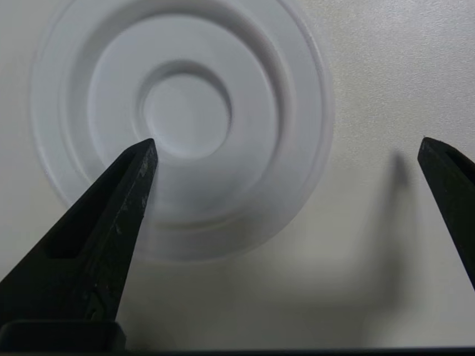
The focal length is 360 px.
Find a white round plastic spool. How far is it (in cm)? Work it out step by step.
Location: (181, 60)
Edge pixels: (31, 109), (332, 109)
Apparent span = 332 - 31 = 301 px
Real span ~ 10.2 cm
Distance from the camera = focal length * real span / apparent span = 360 * 10.2 / 301 = 12.2 cm
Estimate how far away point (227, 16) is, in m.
0.11
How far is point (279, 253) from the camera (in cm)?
15.2
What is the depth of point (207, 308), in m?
0.16
